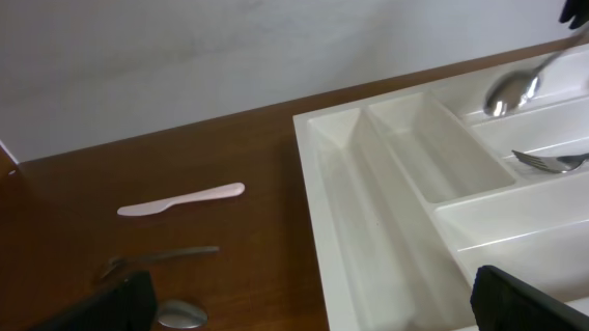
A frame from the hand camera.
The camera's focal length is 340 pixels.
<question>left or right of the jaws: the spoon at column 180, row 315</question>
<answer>Left.</answer>
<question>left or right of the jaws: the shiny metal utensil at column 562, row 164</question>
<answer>Right.</answer>
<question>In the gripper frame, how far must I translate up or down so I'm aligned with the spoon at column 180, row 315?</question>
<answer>Down: 16.3 centimeters.</answer>
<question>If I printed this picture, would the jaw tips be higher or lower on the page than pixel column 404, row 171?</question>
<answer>Lower.</answer>
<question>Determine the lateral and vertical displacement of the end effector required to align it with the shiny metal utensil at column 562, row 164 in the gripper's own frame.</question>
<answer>Right: 24.9 centimeters; down: 7.4 centimeters.</answer>
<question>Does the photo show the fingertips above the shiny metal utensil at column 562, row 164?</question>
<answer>No.</answer>
